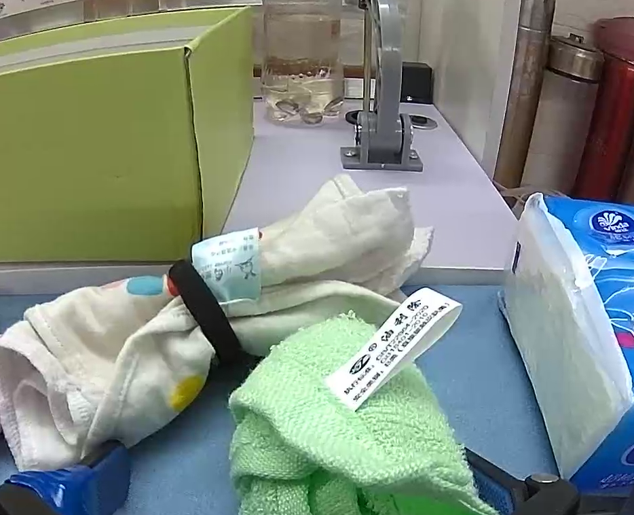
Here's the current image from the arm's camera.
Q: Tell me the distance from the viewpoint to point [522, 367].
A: 178mm.
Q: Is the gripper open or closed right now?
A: It looks open
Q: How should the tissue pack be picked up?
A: Gently, without crushing it
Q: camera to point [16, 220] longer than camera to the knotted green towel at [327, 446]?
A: Yes.
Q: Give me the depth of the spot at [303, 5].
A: 299mm.
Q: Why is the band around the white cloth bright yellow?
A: The band around the white cloth is actually black, not yellow.
